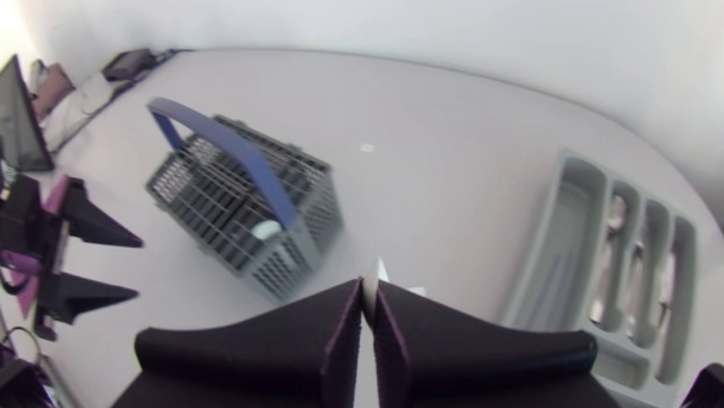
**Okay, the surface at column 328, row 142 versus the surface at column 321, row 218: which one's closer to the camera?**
the surface at column 321, row 218

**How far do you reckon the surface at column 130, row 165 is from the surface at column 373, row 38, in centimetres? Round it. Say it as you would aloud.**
sixty centimetres

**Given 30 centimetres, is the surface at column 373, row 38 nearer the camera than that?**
nope

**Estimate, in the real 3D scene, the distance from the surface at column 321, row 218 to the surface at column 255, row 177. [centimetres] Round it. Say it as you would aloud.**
thirteen centimetres

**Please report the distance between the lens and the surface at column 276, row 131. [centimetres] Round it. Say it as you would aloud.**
fifty-five centimetres

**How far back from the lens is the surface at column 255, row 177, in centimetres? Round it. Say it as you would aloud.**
twenty-four centimetres

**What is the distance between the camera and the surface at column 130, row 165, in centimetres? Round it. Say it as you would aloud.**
fifty-six centimetres

